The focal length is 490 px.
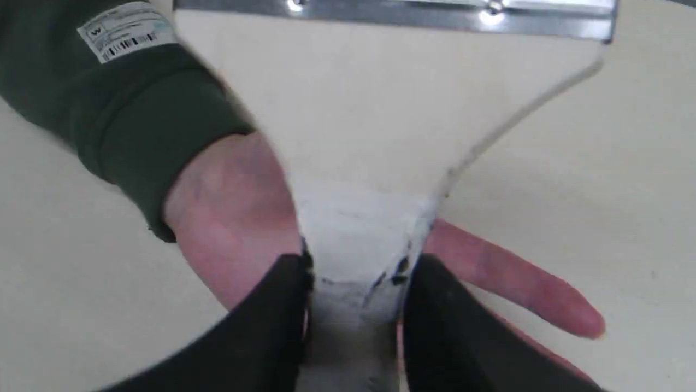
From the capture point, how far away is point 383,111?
81 mm

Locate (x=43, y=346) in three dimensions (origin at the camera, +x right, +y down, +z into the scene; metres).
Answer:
(-0.175, 0.086, 0.285)

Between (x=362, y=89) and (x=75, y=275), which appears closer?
(x=362, y=89)

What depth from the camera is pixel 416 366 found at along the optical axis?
0.340 ft

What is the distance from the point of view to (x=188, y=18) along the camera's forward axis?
0.264ft

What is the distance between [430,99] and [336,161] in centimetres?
1.9

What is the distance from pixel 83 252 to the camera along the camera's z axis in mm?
303

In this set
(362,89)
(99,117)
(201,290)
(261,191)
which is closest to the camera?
(362,89)

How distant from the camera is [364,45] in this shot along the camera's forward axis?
0.255ft

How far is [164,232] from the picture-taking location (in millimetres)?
230

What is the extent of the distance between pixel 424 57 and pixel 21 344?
310 millimetres

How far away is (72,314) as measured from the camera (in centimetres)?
28.9

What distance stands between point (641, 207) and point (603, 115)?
6.2 centimetres

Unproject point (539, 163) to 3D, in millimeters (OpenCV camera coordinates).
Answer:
(115, -20, 295)

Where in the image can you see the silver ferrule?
[393, 12]

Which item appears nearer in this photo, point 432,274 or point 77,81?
point 432,274

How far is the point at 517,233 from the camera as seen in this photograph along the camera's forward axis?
0.923ft

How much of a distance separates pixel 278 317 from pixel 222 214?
4.75 inches
